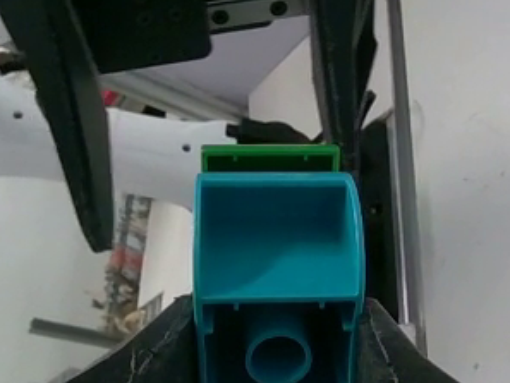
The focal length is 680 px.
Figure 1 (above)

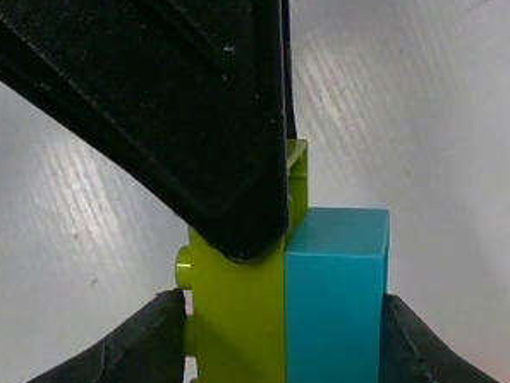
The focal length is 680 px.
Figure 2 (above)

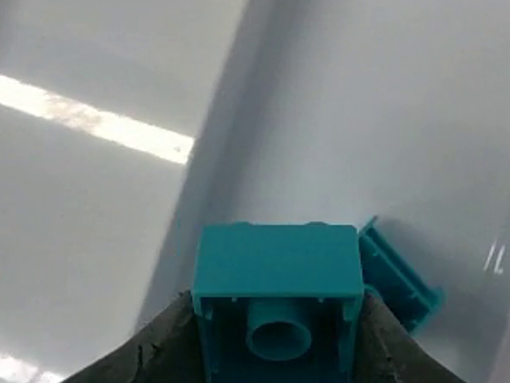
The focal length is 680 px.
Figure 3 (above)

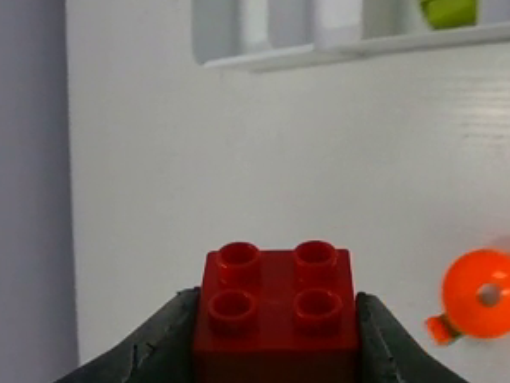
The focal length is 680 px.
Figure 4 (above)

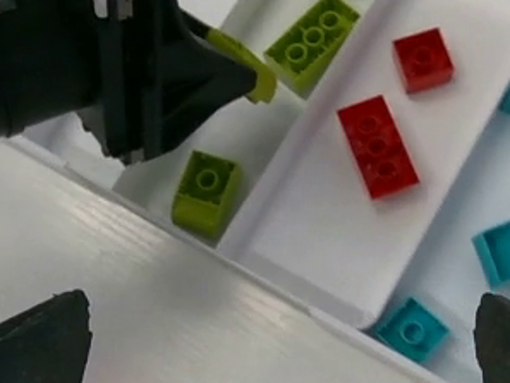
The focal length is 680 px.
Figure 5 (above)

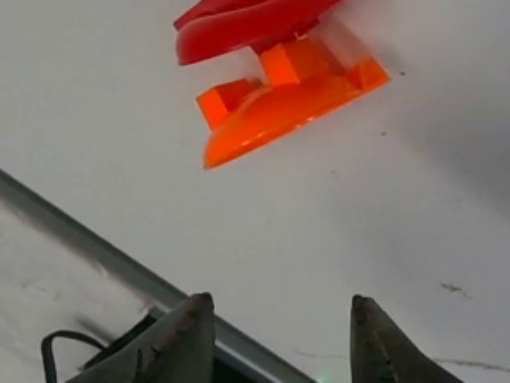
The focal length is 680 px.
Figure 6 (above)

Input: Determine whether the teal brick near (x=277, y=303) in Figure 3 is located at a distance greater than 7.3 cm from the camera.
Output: Yes
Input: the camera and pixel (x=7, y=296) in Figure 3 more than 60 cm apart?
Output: No
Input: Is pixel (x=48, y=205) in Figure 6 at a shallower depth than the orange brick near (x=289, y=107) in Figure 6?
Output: No
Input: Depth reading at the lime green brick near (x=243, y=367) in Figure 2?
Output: About 13.7 cm
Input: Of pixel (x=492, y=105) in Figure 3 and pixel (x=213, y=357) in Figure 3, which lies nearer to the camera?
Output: Pixel (x=213, y=357) in Figure 3
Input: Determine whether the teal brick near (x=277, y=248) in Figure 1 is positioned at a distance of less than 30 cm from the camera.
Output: Yes
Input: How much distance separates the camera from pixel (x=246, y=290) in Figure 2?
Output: About 13.2 cm
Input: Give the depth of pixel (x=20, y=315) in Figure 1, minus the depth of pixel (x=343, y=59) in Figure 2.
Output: 185.3 cm
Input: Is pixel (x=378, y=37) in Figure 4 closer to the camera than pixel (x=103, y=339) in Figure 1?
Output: Yes
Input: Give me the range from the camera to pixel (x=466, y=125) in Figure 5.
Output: About 43.4 cm
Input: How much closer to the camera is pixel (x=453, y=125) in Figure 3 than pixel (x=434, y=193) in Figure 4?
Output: 17.7 cm
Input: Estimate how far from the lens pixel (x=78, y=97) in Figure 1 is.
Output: About 17.6 cm
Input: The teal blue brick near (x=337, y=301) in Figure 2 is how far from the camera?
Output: About 12.9 cm
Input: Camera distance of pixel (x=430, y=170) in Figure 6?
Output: About 20.6 cm
